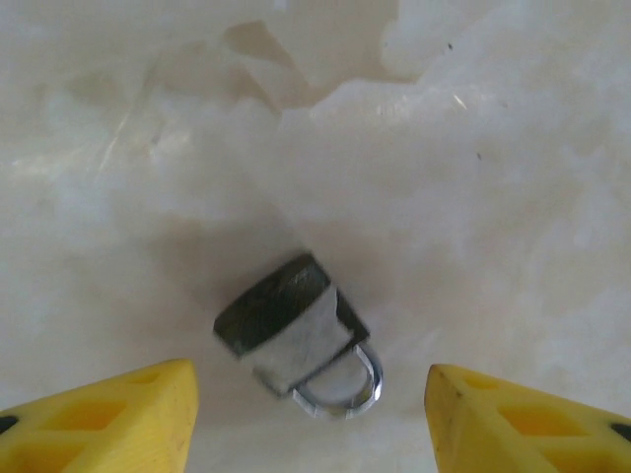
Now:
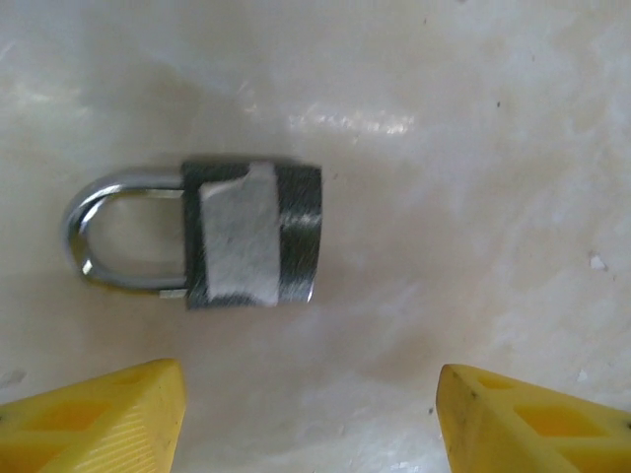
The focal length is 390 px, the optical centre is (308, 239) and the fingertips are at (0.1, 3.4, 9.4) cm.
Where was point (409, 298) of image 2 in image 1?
[432, 343]
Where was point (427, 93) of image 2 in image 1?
[400, 168]
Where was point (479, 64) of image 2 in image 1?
[448, 128]
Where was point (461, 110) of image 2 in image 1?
[441, 172]
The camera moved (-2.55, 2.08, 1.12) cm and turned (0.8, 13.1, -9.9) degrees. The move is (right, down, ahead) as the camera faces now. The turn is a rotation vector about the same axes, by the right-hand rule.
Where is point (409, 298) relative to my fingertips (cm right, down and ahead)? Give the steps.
Same point in image 1: (432, 343)
Lens distortion: small
Without the rotation = (432, 343) rotated by (-0.8, -13.1, 9.9) degrees = (321, 356)
Disparity in x = 321 - 409 = -88 px
Pixels from centre = 321 - 308 = 13 px
Depth = (focal length × move right - pixels from centre × move ahead) / disparity = (390 × (-2.55) - 13 × 1.12) / (-88) = (-994.5 - 14.56) / (-88) = -1009.06 / (-88) = 11.5 cm
Right of the camera = (x - centre x) × depth / focal length = (409 - 308) × 11.5 / 390 = 3.0 cm
Down from the camera = (y - centre y) × depth / focal length = (298 - 239) × 11.5 / 390 = 1.7 cm
Offset = (right, down, depth) - fingertips = (3.0, 1.7, 11.5) - (0.1, 3.4, 9.4) = (2.9, -1.7, 2.1) cm
If I closed now, would that point be between the fingertips? no
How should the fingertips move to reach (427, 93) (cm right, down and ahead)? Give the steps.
Same point in image 1: (400, 168)
Lens distortion: small
Without the rotation = (400, 168) rotated by (-0.8, -13.1, 9.9) degrees = (319, 184)
Disparity in x = 319 - 427 = -108 px
Pixels from centre = 319 - 308 = 11 px
Depth = (focal length × move right - pixels from centre × move ahead) / disparity = (390 × (-2.55) - 11 × 1.12) / (-108) = (-994.5 - 12.32) / (-108) = -1006.82 / (-108) = 9.3 cm
Right of the camera = (x - centre x) × depth / focal length = (427 - 308) × 9.3 / 390 = 2.8 cm
Down from the camera = (y - centre y) × depth / focal length = (93 - 239) × 9.3 / 390 = -3.5 cm
Offset = (right, down, depth) - fingertips = (2.8, -3.5, 9.3) - (0.1, 3.4, 9.4) = (2.7, -6.9, -0.1) cm
If I closed now, would that point be between the fingertips? no
